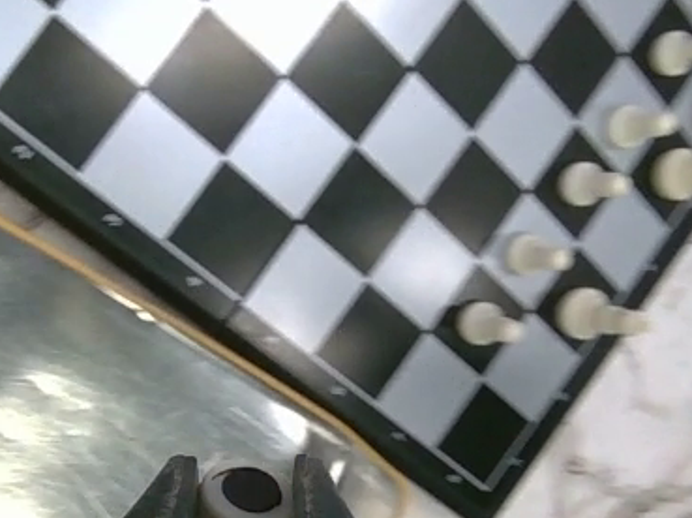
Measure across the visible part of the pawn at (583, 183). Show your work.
Actual span: about 2.5 cm
Opposite edges: (557, 183), (629, 183)
Span in pixels = 629 - 557 = 72 px
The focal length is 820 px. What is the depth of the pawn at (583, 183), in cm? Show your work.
Depth = focal length * actual span / span in pixels = 820 * 2.5 / 72 = 28.5 cm
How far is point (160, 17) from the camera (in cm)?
23.6
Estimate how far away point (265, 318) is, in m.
0.27
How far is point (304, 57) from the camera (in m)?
0.25
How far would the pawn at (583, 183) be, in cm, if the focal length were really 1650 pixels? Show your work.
Depth = focal length * actual span / span in pixels = 1650 * 2.5 / 72 = 57.3 cm
